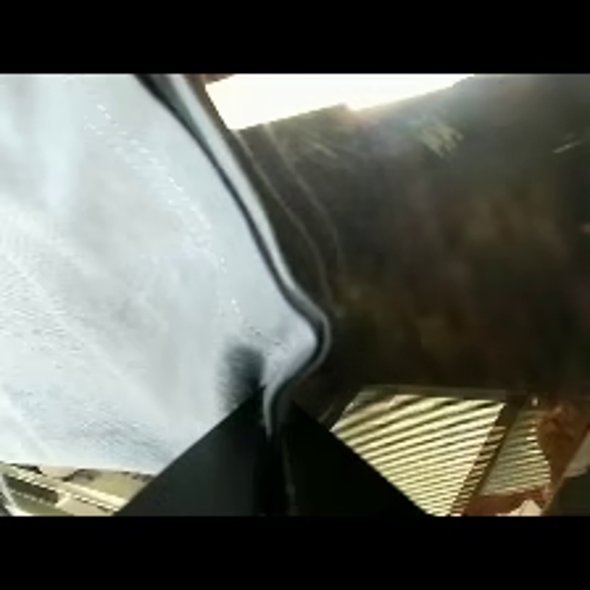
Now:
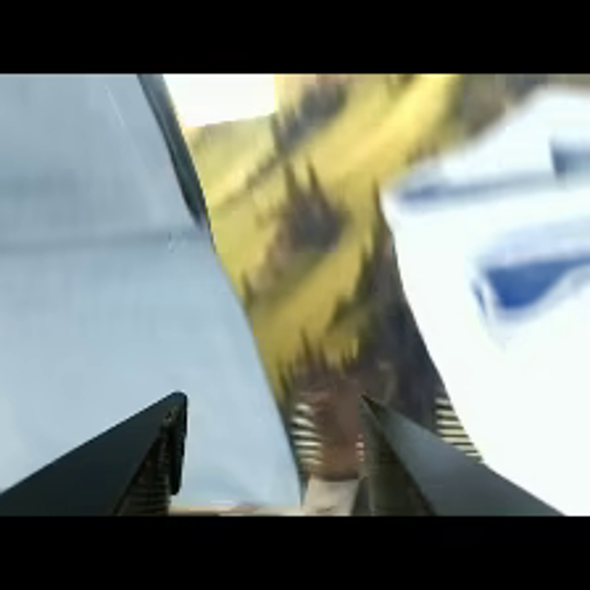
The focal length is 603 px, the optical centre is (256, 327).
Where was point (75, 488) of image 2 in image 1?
on the gripper
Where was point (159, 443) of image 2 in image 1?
on the gripper
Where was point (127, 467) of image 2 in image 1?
on the gripper
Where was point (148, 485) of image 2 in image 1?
on the gripper
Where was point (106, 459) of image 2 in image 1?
on the gripper
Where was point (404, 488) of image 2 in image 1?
on the gripper
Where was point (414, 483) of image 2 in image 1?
on the gripper
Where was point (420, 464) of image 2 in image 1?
on the gripper
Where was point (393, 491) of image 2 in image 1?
on the gripper
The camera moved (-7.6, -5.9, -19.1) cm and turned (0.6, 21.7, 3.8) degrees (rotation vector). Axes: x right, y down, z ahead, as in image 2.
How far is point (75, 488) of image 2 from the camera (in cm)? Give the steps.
In image 1: it moves with the camera, so can't triangulate
Depth by eye ≈ 12.9 cm
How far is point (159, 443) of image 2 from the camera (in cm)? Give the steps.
In image 1: it moves with the camera, so can't triangulate
Depth by eye ≈ 16.9 cm
